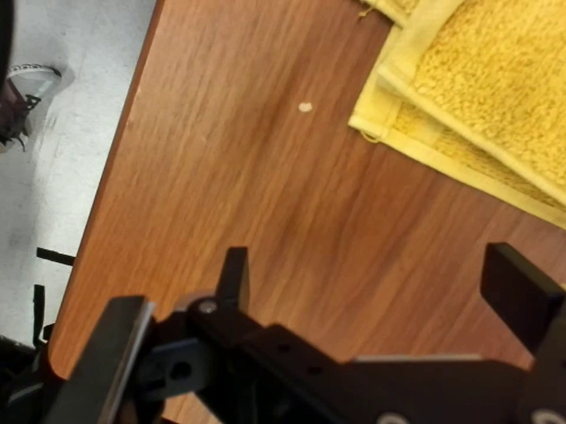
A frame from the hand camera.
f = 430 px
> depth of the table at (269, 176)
Approximately 0.202 meters.
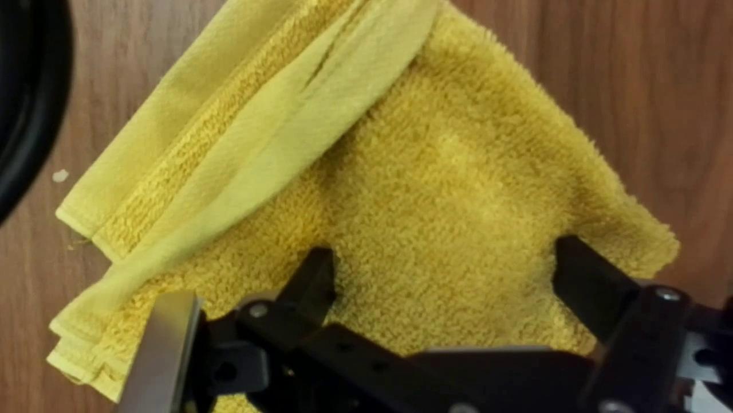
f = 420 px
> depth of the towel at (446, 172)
Approximately 0.148 meters.
